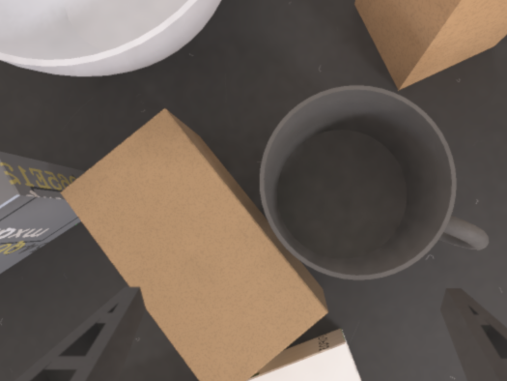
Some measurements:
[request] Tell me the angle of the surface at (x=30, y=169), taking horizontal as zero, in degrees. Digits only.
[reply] 90
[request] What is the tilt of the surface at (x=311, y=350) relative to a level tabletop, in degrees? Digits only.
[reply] 89
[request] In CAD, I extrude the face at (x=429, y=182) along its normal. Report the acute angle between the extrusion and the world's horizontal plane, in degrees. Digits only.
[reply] 0
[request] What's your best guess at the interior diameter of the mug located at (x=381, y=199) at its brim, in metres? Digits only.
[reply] 0.093
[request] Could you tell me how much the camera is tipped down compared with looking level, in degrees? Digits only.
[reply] 80
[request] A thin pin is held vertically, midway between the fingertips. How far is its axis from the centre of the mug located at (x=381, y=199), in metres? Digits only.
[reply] 0.052
